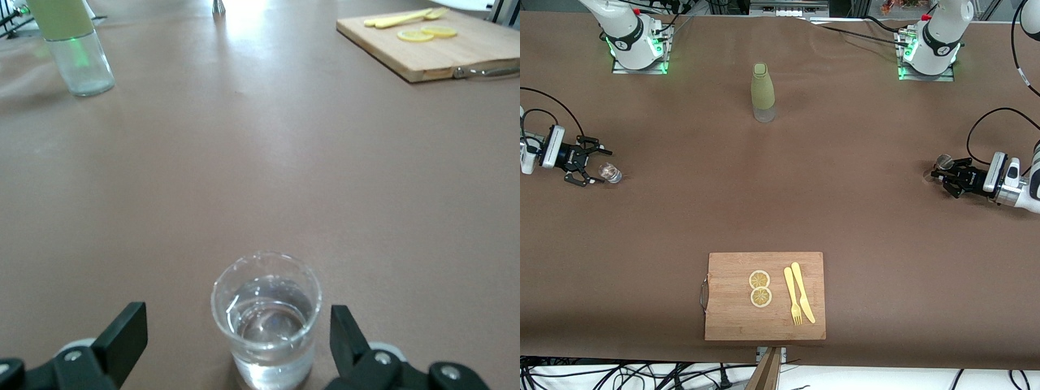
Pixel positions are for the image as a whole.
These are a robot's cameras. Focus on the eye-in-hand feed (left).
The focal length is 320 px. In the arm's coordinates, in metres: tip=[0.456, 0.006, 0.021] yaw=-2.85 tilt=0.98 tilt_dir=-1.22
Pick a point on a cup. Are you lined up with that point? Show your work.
Cup: at (267, 319)
Spot straight below the gripper: (241, 310)
Error right in the picture ≈ 0.013 m
Error up in the picture ≈ -0.002 m
Picture right, in the arm's axes = (cos(yaw), sin(yaw)) = (cos(-2.85), sin(-2.85)) = (-0.958, -0.287)
Picture up, in the arm's axes = (-sin(yaw), cos(yaw)) = (0.287, -0.958)
Move = error right · picture right + error up · picture up = 0.013 · (-0.958, -0.287) + (-0.002) · (0.287, -0.958) = (-0.013, -0.002) m
Goal = tip + move = (0.456, 0.006) + (-0.013, -0.002) = (0.443, 0.004) m
Length of the move = √((-0.013)² + (-0.002)²) = 0.013 m
Lined up (within 0.02 m)? 0.013 < 0.02, so yes
